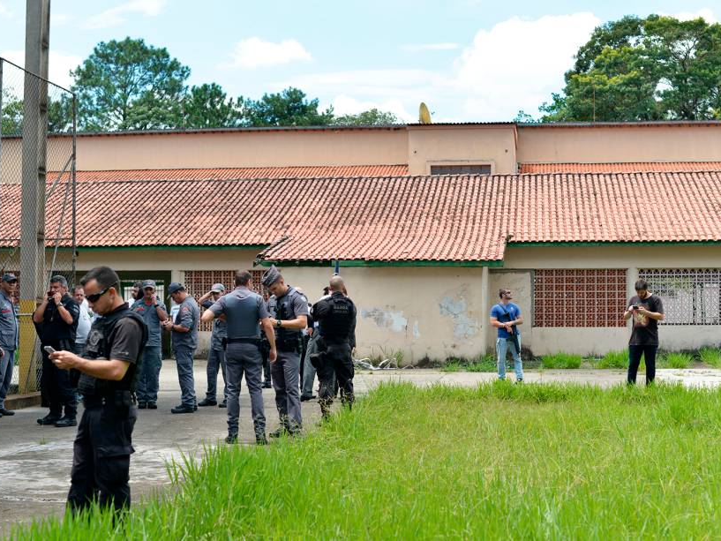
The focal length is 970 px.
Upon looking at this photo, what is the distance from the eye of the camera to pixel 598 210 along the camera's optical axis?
84.8 ft

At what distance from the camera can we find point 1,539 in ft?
18.5

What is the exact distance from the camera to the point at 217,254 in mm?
25926

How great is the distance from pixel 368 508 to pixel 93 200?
2507cm

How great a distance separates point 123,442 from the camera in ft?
19.6

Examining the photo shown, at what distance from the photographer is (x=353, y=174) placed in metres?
35.1

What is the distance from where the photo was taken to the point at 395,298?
23574mm

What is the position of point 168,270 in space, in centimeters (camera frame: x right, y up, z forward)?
(-517, 0, 2604)

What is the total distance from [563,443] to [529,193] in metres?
19.3

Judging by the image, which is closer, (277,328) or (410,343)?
(277,328)

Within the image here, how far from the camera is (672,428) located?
9.85 meters

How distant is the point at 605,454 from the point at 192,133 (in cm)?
3119

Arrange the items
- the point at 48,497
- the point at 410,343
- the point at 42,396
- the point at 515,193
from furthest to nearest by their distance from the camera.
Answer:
1. the point at 515,193
2. the point at 410,343
3. the point at 42,396
4. the point at 48,497

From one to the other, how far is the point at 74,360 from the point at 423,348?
17.8 meters

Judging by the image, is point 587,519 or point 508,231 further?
point 508,231

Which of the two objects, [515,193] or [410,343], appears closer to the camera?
[410,343]

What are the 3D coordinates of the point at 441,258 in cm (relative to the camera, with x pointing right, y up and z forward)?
(192, 29, 2287)

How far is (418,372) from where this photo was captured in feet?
70.8

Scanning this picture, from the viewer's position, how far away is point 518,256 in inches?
974

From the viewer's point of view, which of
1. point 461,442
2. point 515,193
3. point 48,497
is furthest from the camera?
point 515,193

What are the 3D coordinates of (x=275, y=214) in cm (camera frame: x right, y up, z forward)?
(-239, 160, 2734)

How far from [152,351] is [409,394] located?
369 centimetres

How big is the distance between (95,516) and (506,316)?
11968 mm
